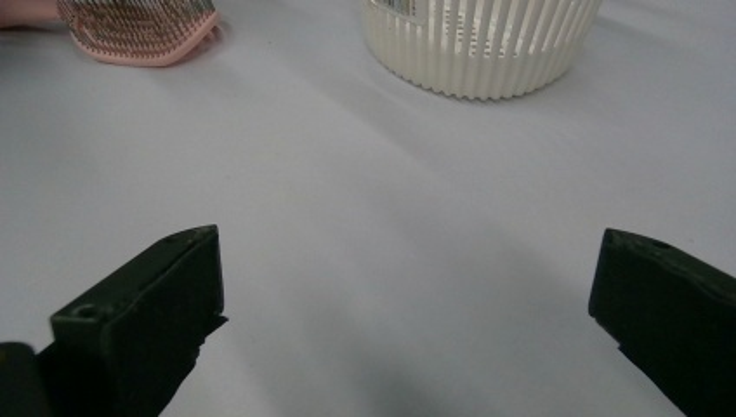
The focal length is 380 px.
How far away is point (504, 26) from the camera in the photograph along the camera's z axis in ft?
0.62

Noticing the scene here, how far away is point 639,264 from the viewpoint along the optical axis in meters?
0.07

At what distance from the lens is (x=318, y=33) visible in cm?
29.2

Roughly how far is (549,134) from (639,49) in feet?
0.36

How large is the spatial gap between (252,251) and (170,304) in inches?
4.57

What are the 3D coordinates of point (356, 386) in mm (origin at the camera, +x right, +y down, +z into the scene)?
(-4, 66, 139)

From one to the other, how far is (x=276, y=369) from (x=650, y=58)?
28.7cm

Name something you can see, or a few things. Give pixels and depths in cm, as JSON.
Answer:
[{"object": "basket", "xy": [486, 44], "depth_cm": 19.7}]

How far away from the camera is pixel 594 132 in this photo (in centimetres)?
20.6

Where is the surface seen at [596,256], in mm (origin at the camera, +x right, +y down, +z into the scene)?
(99, 21, 163)

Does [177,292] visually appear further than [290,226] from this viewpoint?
No

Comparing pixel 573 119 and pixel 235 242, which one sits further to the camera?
pixel 573 119

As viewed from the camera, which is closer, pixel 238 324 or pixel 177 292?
pixel 177 292

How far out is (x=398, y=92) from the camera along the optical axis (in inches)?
9.44

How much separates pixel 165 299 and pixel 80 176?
0.21 m

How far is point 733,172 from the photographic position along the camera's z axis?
0.18m

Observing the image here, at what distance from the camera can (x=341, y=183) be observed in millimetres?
199

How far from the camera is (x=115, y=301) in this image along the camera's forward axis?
5.5 centimetres
